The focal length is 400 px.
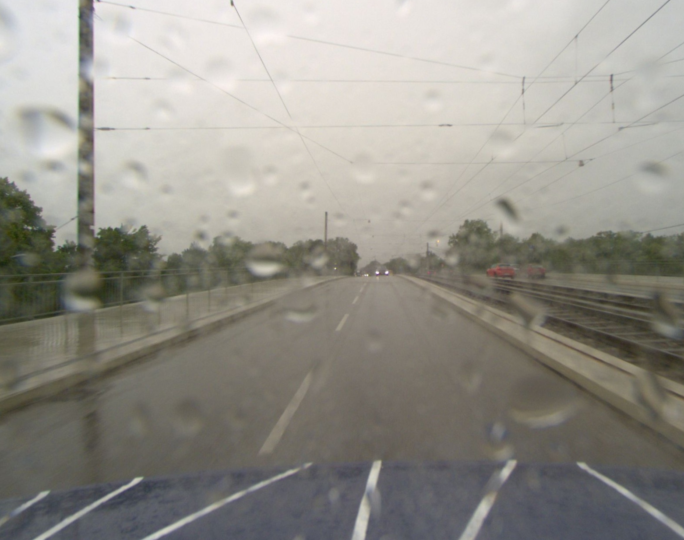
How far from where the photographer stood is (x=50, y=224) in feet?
186

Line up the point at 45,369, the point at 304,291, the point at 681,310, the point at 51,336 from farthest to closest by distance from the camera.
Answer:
the point at 304,291, the point at 681,310, the point at 51,336, the point at 45,369

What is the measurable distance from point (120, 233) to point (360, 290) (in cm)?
3732

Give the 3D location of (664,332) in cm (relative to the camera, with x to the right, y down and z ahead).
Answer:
(664, 129, 758)

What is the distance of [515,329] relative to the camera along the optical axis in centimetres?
814

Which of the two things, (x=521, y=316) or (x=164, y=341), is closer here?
(x=164, y=341)

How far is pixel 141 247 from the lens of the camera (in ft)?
163

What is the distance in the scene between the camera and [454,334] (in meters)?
8.67

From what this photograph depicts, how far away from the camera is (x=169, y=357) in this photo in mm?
8095

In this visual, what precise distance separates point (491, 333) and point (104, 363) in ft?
23.2

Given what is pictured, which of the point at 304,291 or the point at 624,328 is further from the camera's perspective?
the point at 304,291

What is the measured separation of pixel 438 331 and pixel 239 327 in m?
5.42

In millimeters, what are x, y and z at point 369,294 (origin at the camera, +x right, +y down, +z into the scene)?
(1481, 1202, 19383)

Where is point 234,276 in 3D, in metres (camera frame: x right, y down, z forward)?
(-6.38, 0.39, 25.07)

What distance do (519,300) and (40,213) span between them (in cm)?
6047

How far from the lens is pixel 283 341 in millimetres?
8933

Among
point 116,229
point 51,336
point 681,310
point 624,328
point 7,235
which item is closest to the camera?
point 624,328

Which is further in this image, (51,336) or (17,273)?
(17,273)

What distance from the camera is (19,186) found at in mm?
54164

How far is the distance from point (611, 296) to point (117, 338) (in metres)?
16.6

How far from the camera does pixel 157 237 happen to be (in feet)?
172

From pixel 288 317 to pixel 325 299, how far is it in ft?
19.4

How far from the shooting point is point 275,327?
434 inches
